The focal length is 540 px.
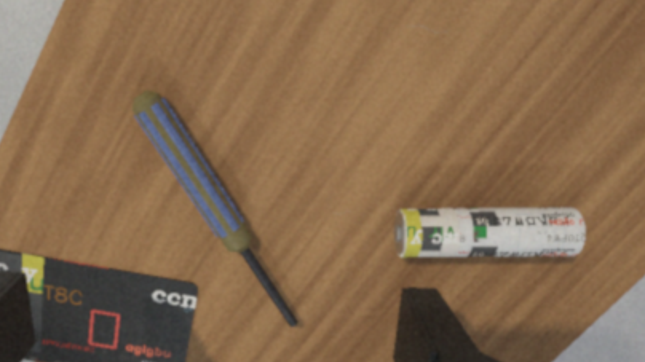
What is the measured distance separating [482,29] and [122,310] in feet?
0.577

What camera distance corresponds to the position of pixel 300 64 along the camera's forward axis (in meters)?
0.190

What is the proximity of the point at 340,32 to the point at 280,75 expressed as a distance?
25mm

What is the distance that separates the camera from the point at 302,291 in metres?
0.222

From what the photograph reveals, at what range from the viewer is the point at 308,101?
195 mm

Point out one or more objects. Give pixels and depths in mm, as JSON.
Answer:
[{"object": "screwdriver", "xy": [201, 185], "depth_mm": 190}, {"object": "battery", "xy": [489, 232], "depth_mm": 200}, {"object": "card", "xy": [104, 316], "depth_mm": 217}]

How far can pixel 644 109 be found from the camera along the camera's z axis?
8.19 inches

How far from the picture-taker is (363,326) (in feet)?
0.757

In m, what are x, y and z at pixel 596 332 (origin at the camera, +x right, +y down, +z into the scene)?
(0.117, 0.066, 0.243)

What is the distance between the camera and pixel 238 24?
7.23 inches

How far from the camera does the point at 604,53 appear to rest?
0.200m

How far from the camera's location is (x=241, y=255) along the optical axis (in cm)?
21.4

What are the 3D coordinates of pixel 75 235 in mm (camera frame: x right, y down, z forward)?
(-99, 21, 204)
